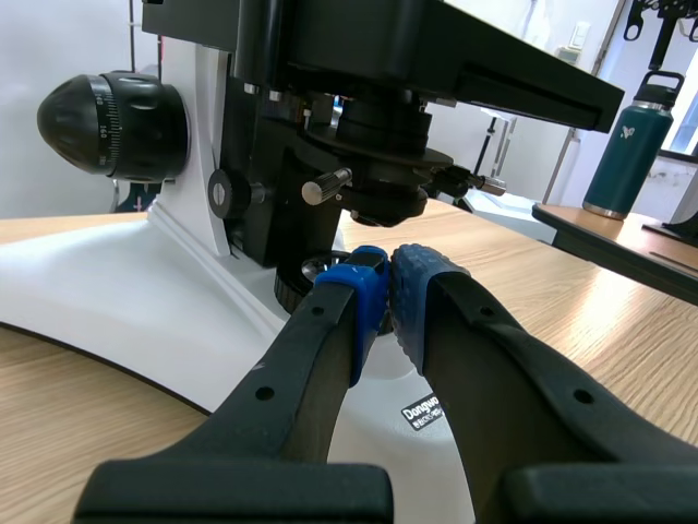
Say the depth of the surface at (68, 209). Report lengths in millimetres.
About 1187 mm.
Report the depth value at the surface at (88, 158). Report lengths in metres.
About 0.200 m.
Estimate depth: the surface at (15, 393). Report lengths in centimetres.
About 20.5 cm.
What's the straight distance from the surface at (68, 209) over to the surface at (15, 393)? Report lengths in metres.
About 1.190 m.
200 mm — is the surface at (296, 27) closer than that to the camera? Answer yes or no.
Yes.
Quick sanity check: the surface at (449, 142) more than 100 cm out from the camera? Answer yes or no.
Yes.
